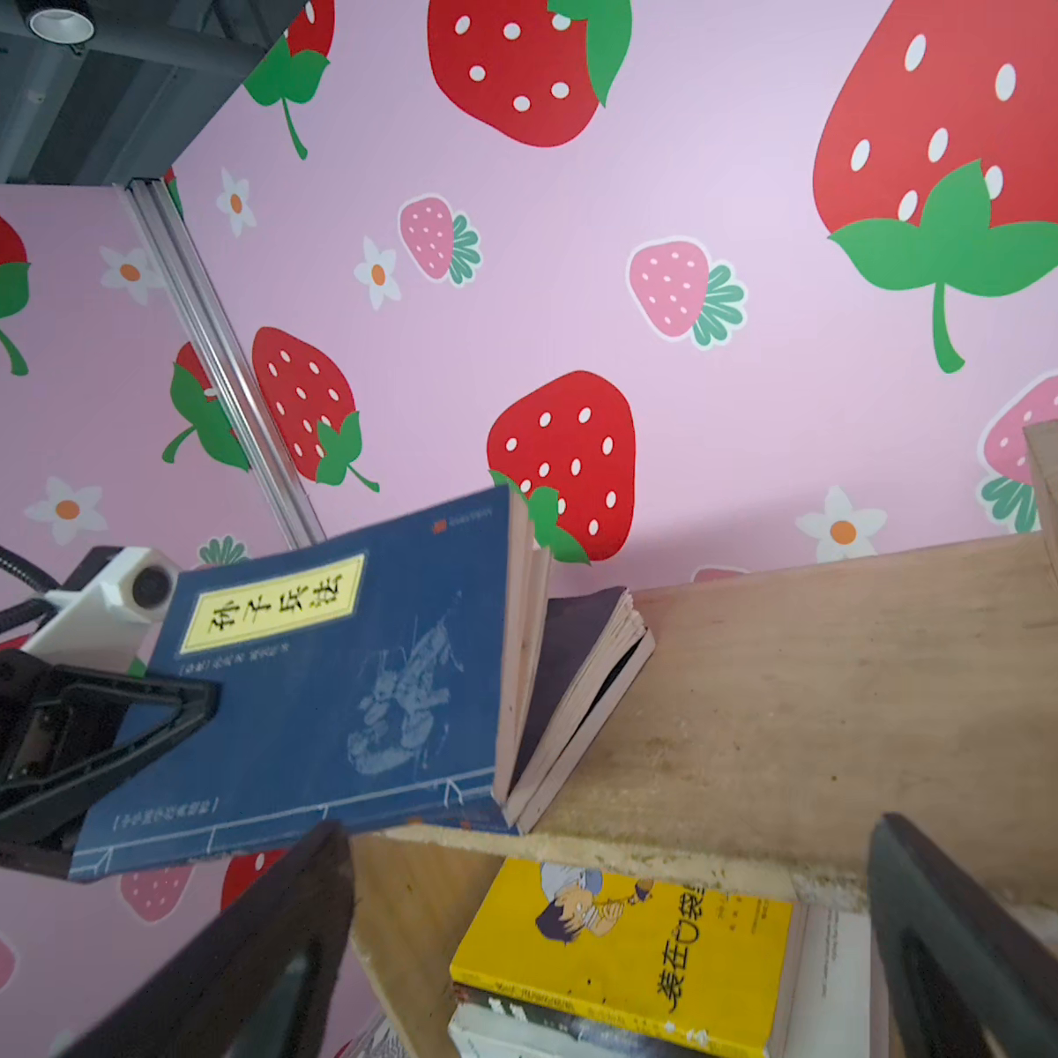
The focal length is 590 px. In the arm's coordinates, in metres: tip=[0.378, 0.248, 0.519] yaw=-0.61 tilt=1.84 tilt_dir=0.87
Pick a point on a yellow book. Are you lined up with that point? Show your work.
Yellow book: at (625, 953)
Where the gripper would land if it went straight down: below the picture
Offset right in the picture ≈ -0.063 m
Offset up in the picture ≈ 0.210 m
Picture right, in the arm's axes = (cos(yaw), sin(yaw)) = (cos(-0.61), sin(-0.61)) = (0.820, -0.573)
Picture up, in the arm's axes = (-sin(yaw), cos(yaw)) = (0.573, 0.820)
Move = offset right × picture right + offset up × picture up = -0.063 × (0.820, -0.573) + 0.210 × (0.573, 0.820) = (0.069, 0.208) m
Target = tip + move = (0.378, 0.248) + (0.069, 0.208) = (0.447, 0.456) m
Length of the move = √(0.069² + 0.208²) = 0.219 m
Lined up (within 0.02 m)? 0.219 ≥ 0.02, so no
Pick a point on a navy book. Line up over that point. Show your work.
Navy book: at (340, 697)
Where the gripper would land if it went straight down: below the picture
Offset right in the picture ≈ -0.115 m
Offset up in the picture ≈ 0.140 m
Picture right, in the arm's axes = (cos(yaw), sin(yaw)) = (cos(-0.61), sin(-0.61)) = (0.820, -0.573)
Picture up, in the arm's axes = (-sin(yaw), cos(yaw)) = (0.573, 0.820)
Move = offset right × picture right + offset up × picture up = -0.115 × (0.820, -0.573) + 0.140 × (0.573, 0.820) = (-0.014, 0.181) m
Target = tip + move = (0.378, 0.248) + (-0.014, 0.181) = (0.364, 0.429) m
Length of the move = √((-0.014)² + 0.181²) = 0.182 m
Lined up already (within 0.02 m)? 0.182 ≥ 0.02, so no
